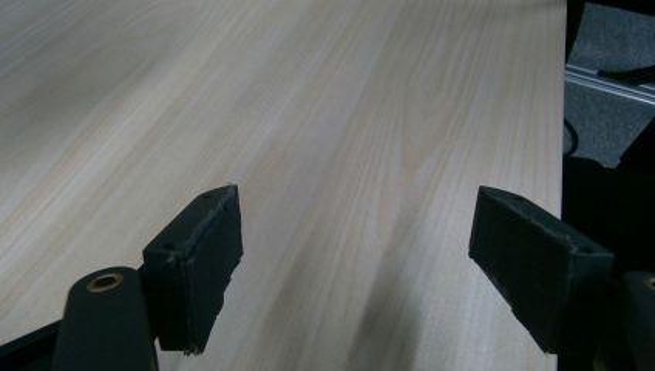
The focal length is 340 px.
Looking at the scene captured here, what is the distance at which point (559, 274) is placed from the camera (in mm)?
68

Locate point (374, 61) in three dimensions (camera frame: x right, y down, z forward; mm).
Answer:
(28, -74, 198)

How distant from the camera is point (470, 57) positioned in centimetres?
20.2

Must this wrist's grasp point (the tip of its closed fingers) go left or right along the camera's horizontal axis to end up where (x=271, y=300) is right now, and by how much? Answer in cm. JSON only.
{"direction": "left", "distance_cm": 3.1}

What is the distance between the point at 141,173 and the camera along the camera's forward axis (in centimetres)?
15.5

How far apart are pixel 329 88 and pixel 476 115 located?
0.08 meters

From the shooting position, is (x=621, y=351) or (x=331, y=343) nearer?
(x=621, y=351)

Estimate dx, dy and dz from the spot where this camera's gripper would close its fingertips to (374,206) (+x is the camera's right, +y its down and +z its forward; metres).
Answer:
(0.011, 0.002, 0.036)

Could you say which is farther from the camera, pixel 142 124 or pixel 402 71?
pixel 402 71

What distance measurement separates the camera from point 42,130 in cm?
16.5

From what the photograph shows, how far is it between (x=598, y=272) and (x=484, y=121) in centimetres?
12.6

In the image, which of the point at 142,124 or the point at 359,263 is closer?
the point at 359,263

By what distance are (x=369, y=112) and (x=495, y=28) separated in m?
0.11

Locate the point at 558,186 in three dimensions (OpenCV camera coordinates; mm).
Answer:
(109, 0, 158)

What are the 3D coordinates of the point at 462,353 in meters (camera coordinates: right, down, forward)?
(0.049, 0.061, 0.122)

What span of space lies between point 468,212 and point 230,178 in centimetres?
10.9

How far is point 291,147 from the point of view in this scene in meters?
0.17

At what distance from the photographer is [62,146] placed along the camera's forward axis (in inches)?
6.34

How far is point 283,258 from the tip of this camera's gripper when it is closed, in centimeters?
4.2

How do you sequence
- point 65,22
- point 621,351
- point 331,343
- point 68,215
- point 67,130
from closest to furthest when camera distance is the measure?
point 621,351, point 331,343, point 68,215, point 67,130, point 65,22

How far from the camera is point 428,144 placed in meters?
0.17

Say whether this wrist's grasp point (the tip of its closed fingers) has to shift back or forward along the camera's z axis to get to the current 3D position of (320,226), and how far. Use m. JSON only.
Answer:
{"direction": "forward", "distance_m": 0.031}

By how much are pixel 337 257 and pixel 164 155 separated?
96mm

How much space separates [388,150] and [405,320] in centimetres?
7.8

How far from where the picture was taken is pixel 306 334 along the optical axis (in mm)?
123

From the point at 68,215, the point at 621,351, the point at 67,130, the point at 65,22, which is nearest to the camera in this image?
the point at 621,351

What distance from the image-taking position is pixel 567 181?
0.859ft
